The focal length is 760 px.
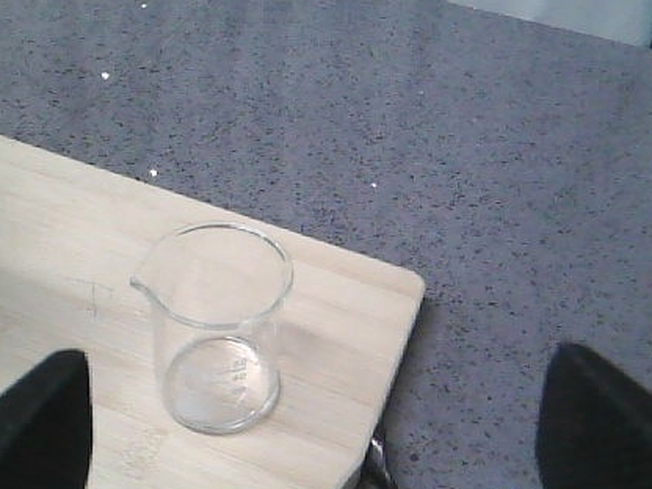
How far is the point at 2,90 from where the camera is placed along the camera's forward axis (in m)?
0.452

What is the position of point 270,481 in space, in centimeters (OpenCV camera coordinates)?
(-1.9, 8.0, 26.6)

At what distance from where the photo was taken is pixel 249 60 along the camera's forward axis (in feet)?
1.671

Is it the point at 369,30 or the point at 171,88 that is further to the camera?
the point at 369,30

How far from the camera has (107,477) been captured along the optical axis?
26.2 centimetres

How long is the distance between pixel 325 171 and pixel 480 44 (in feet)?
0.672

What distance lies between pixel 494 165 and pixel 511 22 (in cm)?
19.6

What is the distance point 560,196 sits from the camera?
17.06 inches

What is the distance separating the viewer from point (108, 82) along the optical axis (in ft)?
1.540

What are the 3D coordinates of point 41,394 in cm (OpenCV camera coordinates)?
(-3.5, 1.9, 9.8)

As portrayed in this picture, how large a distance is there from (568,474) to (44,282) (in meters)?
0.261

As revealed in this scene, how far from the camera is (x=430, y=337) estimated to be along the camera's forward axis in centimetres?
34.5

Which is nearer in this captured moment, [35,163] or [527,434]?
[527,434]

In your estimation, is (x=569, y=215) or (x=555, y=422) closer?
(x=555, y=422)

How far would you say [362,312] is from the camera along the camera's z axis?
0.327 m

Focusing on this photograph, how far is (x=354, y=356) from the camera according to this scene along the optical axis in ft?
1.014

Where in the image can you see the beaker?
(217, 328)
